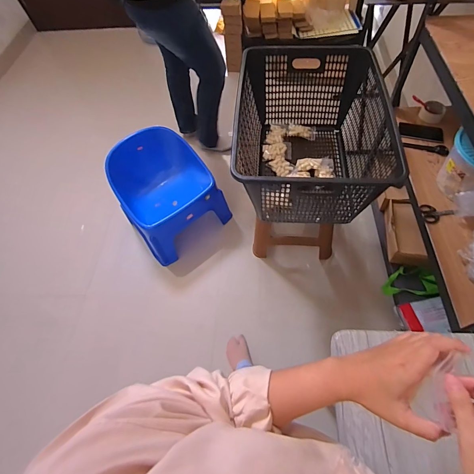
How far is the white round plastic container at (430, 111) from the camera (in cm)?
120.5
